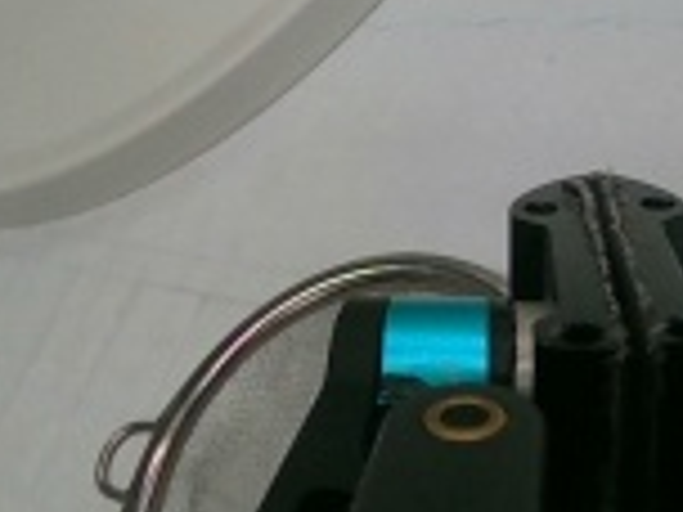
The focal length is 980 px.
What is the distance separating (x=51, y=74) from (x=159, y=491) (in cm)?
11.3

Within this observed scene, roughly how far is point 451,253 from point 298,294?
2.7 centimetres

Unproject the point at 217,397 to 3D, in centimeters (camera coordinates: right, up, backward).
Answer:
(-1.9, -2.3, -16.3)

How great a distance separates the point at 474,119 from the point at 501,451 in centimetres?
10.4

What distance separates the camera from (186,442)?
0.16 metres

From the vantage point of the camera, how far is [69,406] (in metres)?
0.19

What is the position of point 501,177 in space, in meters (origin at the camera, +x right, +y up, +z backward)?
(0.025, 0.012, -0.151)

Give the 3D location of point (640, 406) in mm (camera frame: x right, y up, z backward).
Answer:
(23, -12, -73)

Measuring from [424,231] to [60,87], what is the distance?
0.10 metres

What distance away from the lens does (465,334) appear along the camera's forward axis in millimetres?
84

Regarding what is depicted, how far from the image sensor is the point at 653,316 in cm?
7.4

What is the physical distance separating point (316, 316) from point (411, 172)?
1.12 inches

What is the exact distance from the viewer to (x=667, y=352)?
7.0 centimetres

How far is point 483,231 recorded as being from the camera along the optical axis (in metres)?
0.15

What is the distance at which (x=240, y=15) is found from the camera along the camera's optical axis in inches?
7.56

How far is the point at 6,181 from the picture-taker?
0.22 meters

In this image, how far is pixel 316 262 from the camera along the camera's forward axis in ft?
0.55
